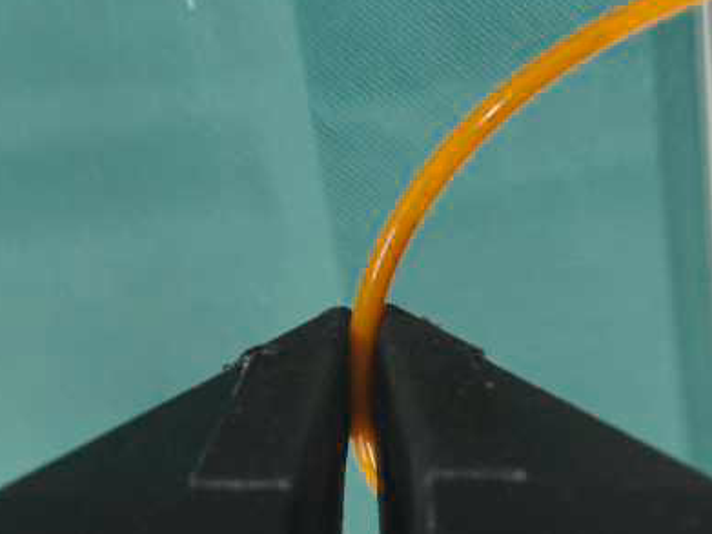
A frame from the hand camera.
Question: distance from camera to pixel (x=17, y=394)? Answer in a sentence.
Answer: The distance from the camera to pixel (x=17, y=394) is 309 millimetres.

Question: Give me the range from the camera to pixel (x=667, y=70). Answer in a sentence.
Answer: The depth of pixel (x=667, y=70) is 279 millimetres.

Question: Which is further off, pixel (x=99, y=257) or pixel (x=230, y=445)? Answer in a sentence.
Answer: When pixel (x=99, y=257) and pixel (x=230, y=445) are compared by camera distance, the farther is pixel (x=99, y=257).

